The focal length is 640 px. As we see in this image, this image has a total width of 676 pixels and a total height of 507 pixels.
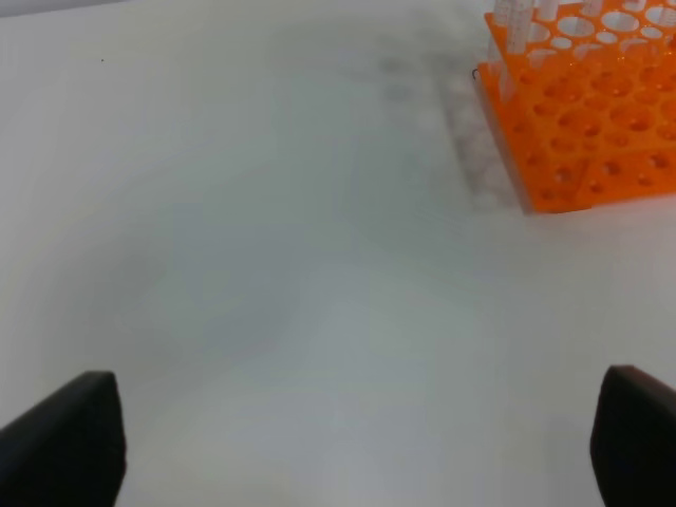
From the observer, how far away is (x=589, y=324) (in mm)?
382

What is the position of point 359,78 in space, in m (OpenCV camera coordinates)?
(0.012, -0.146, 0.528)

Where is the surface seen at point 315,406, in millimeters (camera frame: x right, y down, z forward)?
(-16, 81, 348)

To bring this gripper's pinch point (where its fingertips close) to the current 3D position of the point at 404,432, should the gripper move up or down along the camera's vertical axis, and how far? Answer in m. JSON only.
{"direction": "down", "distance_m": 0.062}

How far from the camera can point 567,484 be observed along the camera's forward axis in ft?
0.373

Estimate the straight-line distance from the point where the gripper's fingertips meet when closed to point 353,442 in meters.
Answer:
0.222

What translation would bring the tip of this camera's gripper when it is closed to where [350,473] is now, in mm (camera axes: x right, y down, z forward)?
(-1, 79, 202)

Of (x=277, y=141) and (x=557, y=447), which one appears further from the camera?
(x=277, y=141)

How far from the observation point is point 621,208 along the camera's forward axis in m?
0.441

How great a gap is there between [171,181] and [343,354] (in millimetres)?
184

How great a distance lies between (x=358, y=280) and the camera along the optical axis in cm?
40.0

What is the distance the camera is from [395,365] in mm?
363

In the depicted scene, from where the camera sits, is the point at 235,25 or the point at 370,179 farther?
the point at 235,25

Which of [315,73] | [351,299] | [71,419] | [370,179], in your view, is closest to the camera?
[71,419]

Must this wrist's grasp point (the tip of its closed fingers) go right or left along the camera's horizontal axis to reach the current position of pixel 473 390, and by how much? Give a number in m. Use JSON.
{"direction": "right", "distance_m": 0.068}

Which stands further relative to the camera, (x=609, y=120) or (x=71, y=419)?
(x=609, y=120)

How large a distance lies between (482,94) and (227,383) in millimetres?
309

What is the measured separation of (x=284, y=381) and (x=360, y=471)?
0.065m

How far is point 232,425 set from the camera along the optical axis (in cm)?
34.1

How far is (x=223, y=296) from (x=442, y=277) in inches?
5.36

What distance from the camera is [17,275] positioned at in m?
0.401

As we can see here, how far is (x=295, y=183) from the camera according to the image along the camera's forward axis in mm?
452

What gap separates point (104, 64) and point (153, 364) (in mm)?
294

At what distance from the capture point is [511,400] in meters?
0.351

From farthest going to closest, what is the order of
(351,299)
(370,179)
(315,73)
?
(315,73)
(370,179)
(351,299)

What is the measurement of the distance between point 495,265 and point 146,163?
255 millimetres

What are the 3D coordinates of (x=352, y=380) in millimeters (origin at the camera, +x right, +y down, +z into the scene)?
(4, 69, 357)
